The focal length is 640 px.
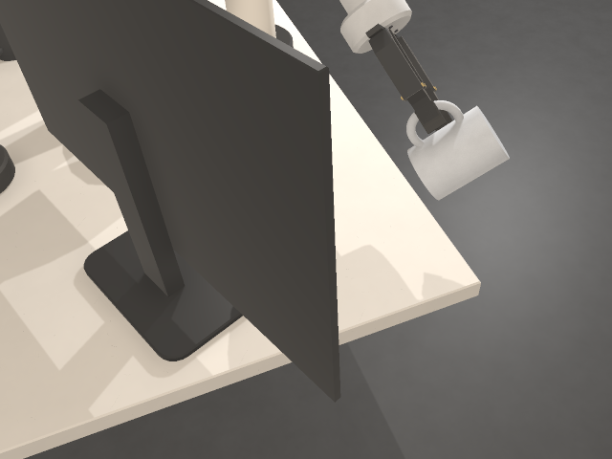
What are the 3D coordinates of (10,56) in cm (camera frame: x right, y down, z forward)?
(-55.6, -32.4, 120.5)

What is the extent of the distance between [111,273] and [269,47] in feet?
1.775

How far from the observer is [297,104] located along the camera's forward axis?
37.7 cm

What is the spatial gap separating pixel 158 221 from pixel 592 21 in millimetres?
2149

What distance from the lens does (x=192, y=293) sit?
0.800m

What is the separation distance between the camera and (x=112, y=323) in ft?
2.583

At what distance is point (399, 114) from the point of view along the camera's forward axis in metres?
2.027

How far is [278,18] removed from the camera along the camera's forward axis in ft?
4.139

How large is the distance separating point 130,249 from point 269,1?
492 millimetres

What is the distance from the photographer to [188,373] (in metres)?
0.734

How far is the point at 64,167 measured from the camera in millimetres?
992

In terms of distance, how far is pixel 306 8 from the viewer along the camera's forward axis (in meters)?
2.513

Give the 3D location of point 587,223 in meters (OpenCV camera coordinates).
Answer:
(0.735, -0.016, 1.672)

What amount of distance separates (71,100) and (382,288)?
0.435 metres

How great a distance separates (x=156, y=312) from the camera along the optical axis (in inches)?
30.83

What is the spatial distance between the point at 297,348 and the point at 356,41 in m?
0.335

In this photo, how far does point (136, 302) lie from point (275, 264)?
32.1cm

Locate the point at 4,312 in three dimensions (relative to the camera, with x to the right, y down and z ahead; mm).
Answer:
(-380, 104, 809)
